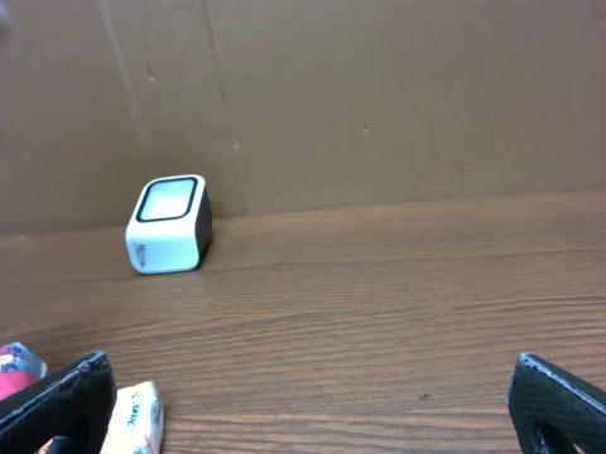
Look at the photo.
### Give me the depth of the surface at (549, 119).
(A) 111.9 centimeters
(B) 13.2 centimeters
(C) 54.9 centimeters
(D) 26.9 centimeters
C

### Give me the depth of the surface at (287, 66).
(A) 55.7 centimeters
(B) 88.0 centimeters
A

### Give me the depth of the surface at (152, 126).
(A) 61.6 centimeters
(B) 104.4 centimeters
A

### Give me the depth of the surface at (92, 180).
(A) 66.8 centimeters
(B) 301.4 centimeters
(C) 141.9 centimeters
A

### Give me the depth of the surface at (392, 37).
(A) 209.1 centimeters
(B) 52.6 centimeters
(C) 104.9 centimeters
B

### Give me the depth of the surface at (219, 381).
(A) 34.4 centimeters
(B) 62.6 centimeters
A

